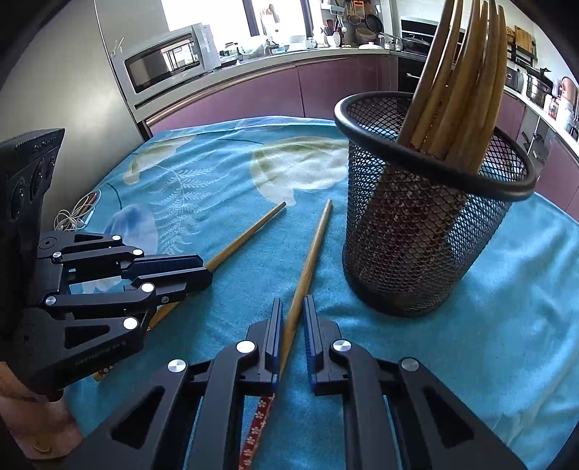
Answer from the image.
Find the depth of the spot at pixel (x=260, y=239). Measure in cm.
16.6 cm
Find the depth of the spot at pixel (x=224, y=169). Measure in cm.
23.7 cm
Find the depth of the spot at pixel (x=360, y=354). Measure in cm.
7.3 cm
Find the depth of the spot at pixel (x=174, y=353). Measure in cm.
12.0 cm
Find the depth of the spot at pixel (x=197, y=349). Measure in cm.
12.0 cm
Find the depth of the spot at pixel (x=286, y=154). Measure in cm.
23.4 cm
